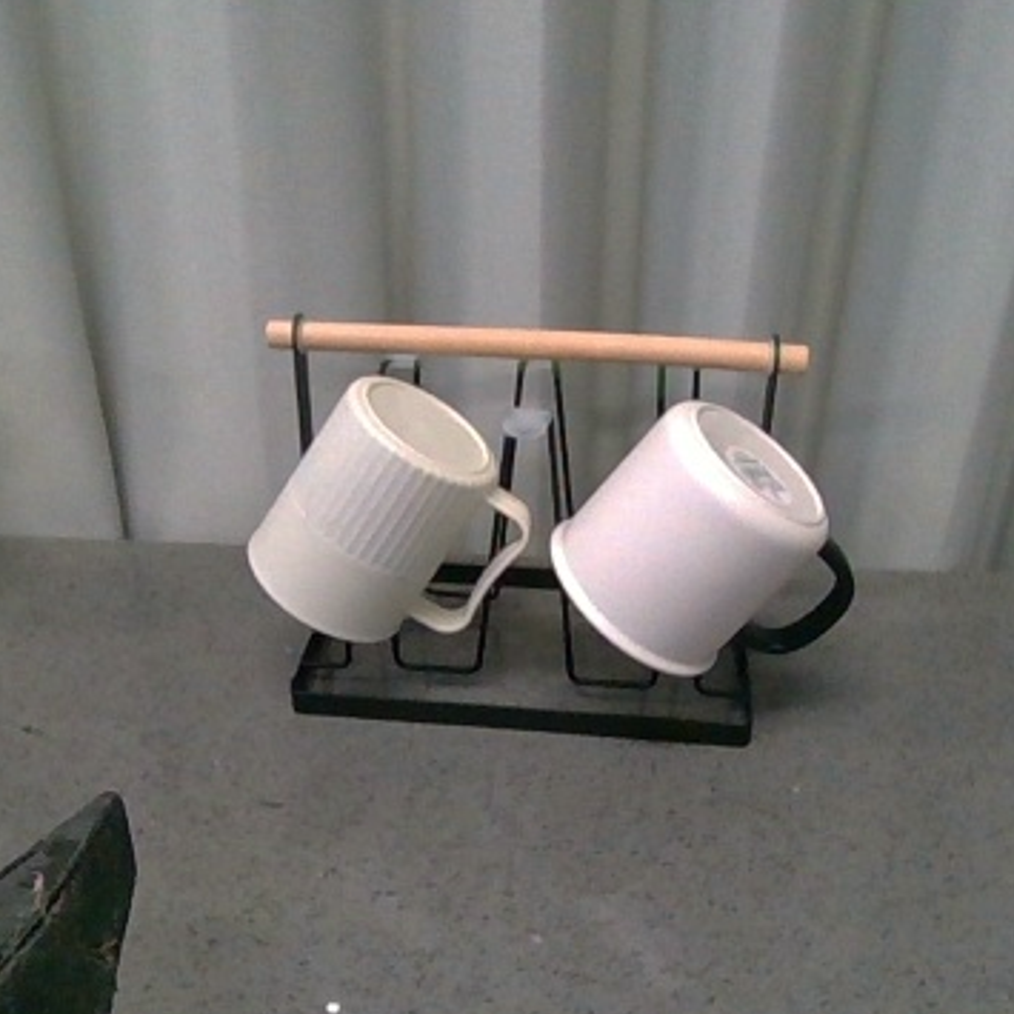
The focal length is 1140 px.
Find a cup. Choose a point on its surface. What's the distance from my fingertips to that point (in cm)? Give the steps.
Where the fingertips would meet: pixel (573, 823), depth ≈ 10.0 cm
Cup: pixel (378, 504), depth ≈ 47.8 cm
Ahead = object depth - fingertip depth = 47.8 - 10.0 = 37.8 cm
Right of the fingertips ≈ -5.2 cm
Down from the fingertips ≈ -4.9 cm
Straight-line distance = sqrt(ahead^2 + right^2 + down^2) = sqrt(37.8^2 + (-5.2)^2 + (-4.9)^2) = 38.5 cm
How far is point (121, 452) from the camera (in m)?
0.701
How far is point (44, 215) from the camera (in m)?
0.608
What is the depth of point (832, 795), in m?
0.511
